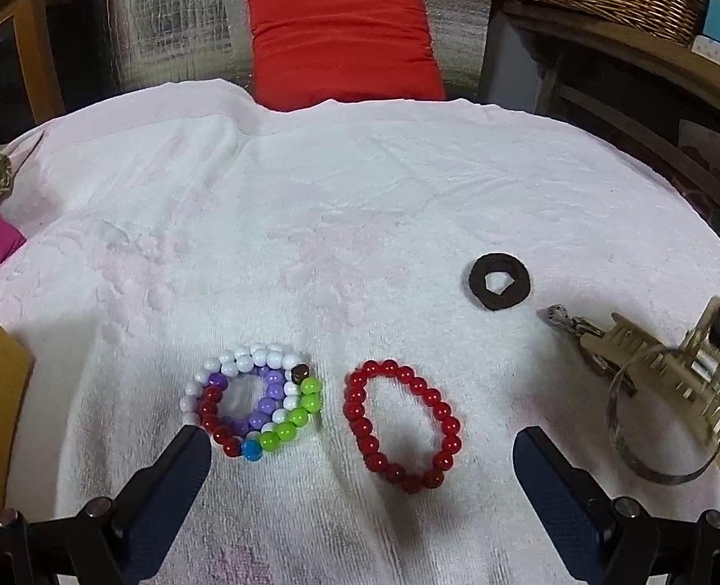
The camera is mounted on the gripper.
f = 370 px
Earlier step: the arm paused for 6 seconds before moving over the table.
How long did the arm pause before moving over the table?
The arm paused for 6 seconds.

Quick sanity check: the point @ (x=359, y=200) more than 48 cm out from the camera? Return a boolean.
false

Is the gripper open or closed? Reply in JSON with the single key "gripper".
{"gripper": "open"}

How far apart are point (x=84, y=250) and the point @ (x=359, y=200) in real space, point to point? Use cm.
25.6 cm

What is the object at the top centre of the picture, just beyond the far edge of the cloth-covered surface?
A red cushion

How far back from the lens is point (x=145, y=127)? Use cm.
41.5 cm

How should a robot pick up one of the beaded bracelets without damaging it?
Grip it gently by a few beads and lift slowly so the string isn't stretched or snapped.

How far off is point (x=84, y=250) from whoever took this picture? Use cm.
26.8 cm

